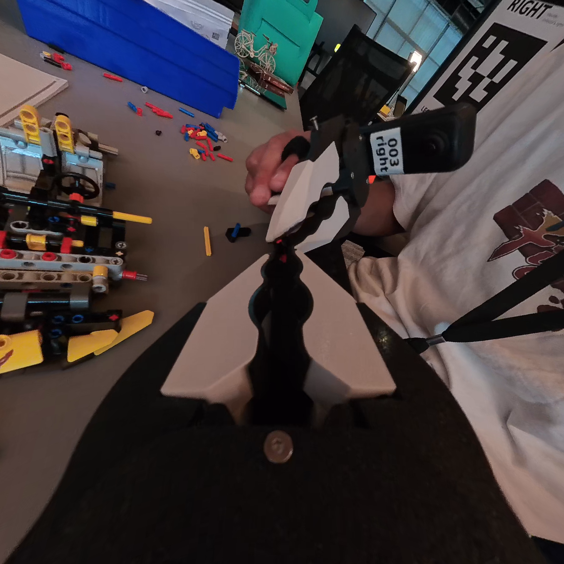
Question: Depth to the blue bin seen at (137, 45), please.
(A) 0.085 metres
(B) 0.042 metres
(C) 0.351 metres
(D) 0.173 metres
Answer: C

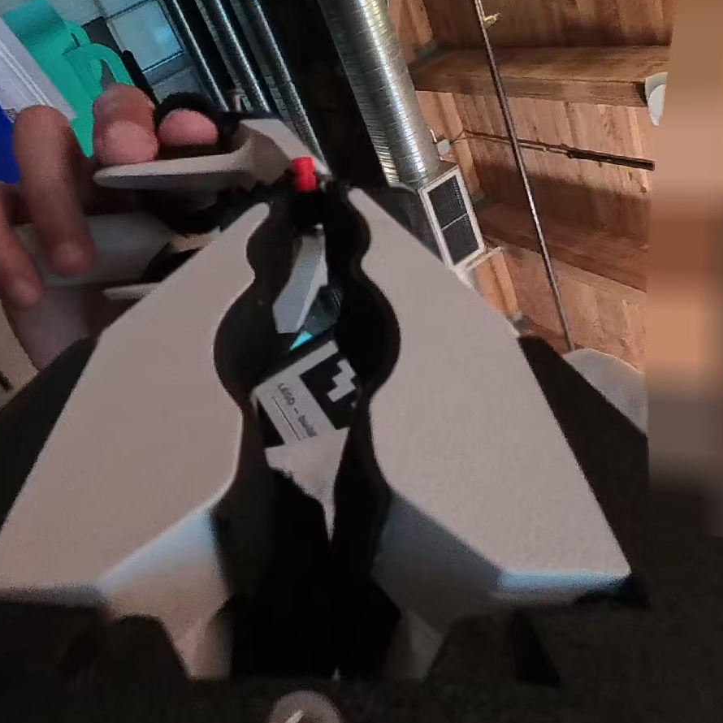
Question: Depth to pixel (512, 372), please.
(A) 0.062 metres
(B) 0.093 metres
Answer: B

